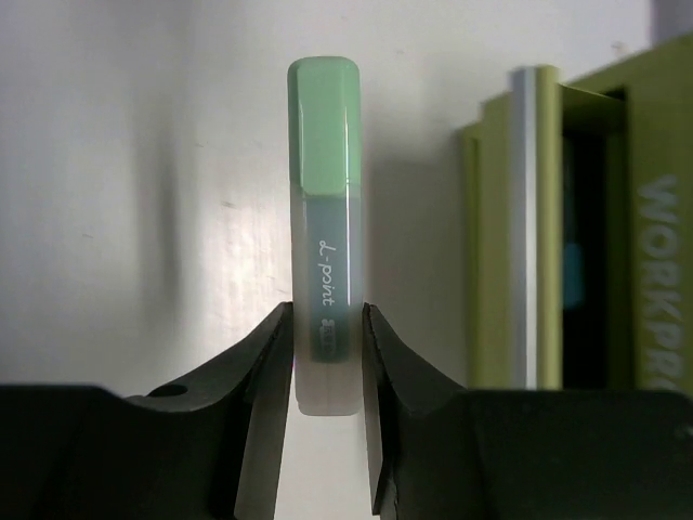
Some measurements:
Pixel <348, 326> vs pixel <661, 499>: is the first one farther from the camera? Reply YES or NO.
YES

So how far away from us is pixel <549, 322> in this picture?
0.218 m

Would you say pixel <488, 295> or pixel <583, 49> is farther from the camera?
pixel <583, 49>

Would you say pixel <530, 29> or pixel <650, 102> is farther from the camera?
pixel <530, 29>

